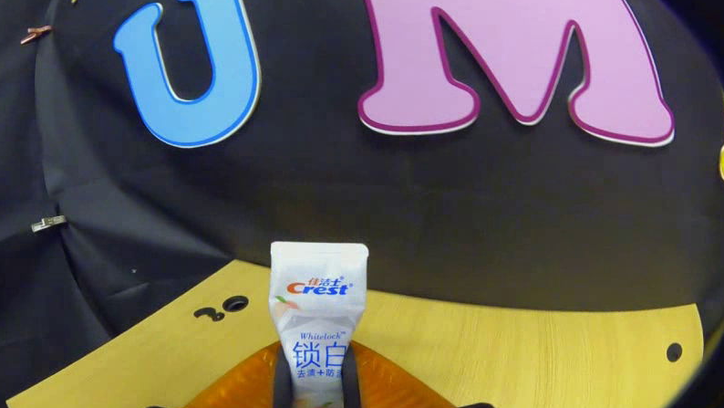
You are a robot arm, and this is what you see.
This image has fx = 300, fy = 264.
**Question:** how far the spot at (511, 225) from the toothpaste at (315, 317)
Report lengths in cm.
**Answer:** 29.4 cm

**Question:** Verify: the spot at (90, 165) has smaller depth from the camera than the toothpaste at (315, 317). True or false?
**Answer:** false

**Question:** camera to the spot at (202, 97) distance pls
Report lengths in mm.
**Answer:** 324 mm

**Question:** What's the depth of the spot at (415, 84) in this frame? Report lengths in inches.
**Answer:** 10.4 in

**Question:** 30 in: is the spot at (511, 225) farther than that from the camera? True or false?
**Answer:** false

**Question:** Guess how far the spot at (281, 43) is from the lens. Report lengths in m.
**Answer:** 0.273 m

